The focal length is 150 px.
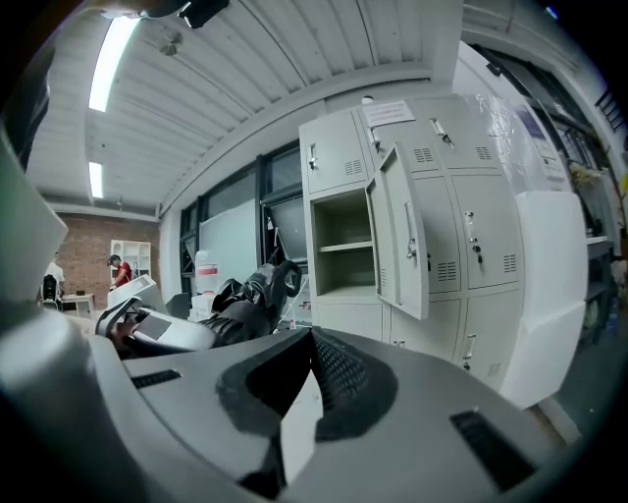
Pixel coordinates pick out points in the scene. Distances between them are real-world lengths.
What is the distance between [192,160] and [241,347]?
10.462ft

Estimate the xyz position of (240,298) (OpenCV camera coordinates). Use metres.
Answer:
(-0.088, 0.057, 0.163)

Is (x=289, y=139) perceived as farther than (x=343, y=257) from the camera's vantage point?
Yes

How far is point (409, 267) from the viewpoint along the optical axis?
321 mm

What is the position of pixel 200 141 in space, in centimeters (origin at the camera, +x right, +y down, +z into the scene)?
(-168.9, -162.0, 157.9)

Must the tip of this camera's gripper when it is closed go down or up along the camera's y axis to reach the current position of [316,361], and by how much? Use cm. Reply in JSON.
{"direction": "down", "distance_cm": 2.8}

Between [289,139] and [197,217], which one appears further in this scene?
[197,217]

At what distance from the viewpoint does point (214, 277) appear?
1.317m

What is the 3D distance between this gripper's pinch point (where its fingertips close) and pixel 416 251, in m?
0.293

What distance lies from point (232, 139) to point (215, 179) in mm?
929

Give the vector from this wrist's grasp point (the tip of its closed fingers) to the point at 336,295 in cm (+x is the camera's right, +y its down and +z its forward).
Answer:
(9.7, 13.0, 49.2)

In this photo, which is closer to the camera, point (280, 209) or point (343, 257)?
point (343, 257)

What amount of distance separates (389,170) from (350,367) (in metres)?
0.457

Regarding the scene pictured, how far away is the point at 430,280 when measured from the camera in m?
0.423

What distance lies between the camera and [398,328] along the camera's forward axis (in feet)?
1.484

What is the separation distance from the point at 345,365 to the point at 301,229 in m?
1.510

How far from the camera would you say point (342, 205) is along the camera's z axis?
0.706 metres

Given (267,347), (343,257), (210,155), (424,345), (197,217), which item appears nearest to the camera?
(267,347)

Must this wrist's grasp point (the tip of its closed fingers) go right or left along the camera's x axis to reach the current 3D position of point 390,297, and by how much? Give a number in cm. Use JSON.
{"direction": "right", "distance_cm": 23.7}

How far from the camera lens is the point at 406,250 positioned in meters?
0.332

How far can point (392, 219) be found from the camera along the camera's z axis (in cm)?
38.0

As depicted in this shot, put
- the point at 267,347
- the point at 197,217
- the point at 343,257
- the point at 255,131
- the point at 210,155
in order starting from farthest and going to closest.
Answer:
the point at 197,217 > the point at 210,155 > the point at 255,131 > the point at 343,257 > the point at 267,347

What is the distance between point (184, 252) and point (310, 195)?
12.018ft

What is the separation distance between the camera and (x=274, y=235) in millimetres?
1669

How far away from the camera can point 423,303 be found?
265 millimetres

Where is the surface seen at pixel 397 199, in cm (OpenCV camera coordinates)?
(21.6, -13.3, 34.5)

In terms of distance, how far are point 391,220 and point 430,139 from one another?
0.449 metres
